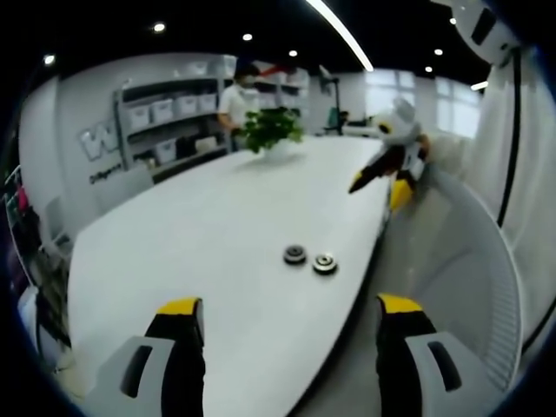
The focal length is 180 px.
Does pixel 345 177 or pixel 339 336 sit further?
pixel 345 177

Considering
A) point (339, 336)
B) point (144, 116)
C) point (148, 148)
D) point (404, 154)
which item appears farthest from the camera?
point (148, 148)

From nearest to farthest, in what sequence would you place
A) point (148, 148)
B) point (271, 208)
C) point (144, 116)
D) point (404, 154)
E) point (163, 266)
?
point (404, 154) < point (163, 266) < point (271, 208) < point (144, 116) < point (148, 148)

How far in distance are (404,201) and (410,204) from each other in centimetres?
10.4

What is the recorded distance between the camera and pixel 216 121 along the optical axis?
2.79 metres

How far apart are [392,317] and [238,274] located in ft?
0.94

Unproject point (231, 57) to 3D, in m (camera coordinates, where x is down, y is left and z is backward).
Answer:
(-2.417, 0.824, -2.030)

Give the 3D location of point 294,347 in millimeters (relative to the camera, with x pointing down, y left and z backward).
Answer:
(173, -12, -193)

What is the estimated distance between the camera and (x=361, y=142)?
56.89 inches

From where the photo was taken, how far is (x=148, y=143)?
6.453 ft

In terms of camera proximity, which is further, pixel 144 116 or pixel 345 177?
pixel 144 116

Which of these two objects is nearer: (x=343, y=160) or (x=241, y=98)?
(x=343, y=160)

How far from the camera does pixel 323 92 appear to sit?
1823mm

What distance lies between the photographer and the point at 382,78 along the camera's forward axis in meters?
3.45

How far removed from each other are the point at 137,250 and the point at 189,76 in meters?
2.33

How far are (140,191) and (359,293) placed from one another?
131.3cm

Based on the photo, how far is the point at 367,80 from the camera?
3.71 meters

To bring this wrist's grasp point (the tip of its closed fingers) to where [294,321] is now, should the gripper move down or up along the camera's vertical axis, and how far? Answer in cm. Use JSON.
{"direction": "down", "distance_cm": 9.4}

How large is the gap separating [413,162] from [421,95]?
17.282ft

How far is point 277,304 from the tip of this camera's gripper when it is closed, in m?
0.16

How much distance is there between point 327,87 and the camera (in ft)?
5.94

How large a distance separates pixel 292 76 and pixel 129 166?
149.31 inches

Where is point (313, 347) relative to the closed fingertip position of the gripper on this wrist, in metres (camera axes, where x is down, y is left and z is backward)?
(0.114, -0.033, -0.075)

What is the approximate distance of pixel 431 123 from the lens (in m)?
3.20

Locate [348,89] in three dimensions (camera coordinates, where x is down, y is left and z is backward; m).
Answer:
(-3.460, -1.791, -4.086)

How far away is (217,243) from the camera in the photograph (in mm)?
402

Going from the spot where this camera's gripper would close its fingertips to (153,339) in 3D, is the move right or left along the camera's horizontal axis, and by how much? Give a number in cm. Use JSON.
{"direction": "left", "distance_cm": 6.3}
